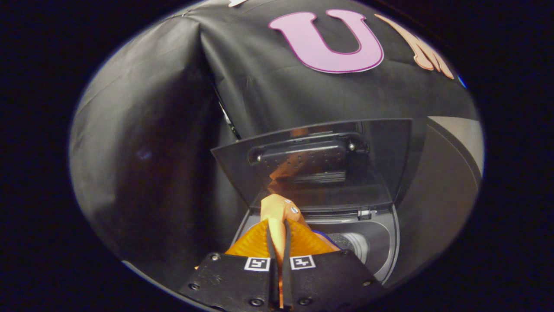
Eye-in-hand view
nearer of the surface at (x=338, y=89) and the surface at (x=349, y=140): the surface at (x=349, y=140)
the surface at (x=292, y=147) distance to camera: 20 centimeters
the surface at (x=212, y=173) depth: 37 centimeters
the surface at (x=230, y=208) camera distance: 41 centimeters
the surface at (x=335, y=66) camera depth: 28 centimeters
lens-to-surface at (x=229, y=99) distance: 34 centimeters
